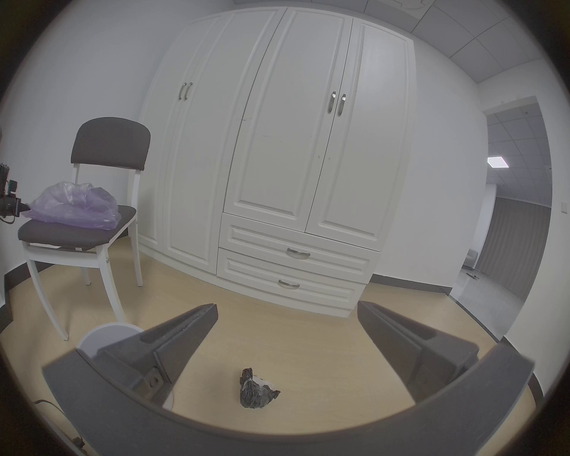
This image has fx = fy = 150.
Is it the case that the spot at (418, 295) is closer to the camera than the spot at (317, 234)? no
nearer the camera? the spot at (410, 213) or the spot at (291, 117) the spot at (291, 117)
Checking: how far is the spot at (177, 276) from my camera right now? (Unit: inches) about 31.2 inches
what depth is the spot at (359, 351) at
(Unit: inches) about 22.5 inches
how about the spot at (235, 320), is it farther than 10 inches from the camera yes
